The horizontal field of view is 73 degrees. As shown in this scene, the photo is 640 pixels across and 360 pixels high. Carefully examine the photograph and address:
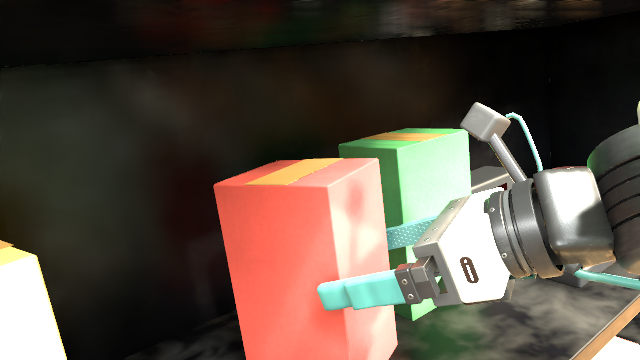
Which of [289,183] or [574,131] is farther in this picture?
[574,131]

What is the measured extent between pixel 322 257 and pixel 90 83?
305 mm

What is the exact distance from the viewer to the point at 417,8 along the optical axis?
1.269ft

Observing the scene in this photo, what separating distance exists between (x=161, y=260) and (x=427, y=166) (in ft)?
1.06

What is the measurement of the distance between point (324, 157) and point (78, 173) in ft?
1.03

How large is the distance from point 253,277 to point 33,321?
6.84 inches

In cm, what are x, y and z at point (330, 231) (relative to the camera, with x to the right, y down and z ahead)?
(0.8, 4.0, 33.5)

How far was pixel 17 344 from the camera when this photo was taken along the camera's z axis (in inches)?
9.78

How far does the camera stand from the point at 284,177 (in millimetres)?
373

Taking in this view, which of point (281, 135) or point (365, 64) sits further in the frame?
point (365, 64)

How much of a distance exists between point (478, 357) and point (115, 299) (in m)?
0.39

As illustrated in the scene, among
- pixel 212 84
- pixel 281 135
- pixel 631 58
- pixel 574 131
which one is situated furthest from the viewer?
pixel 574 131

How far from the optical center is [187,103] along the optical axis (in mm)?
506

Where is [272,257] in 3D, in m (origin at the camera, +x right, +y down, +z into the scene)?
(-0.041, 0.067, 0.373)

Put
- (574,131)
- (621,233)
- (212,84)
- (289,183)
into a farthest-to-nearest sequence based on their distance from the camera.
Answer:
(574,131) > (212,84) > (289,183) > (621,233)

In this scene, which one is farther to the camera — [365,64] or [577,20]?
[577,20]

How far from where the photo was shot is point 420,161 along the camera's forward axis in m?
0.47

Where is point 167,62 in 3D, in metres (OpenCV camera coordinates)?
(-0.172, -0.132, 0.488)

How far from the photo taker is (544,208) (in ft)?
0.92

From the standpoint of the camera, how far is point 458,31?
72.9 centimetres

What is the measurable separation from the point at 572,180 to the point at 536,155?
3.3 cm

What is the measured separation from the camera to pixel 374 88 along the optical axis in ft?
2.20

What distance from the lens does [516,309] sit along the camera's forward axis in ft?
1.60
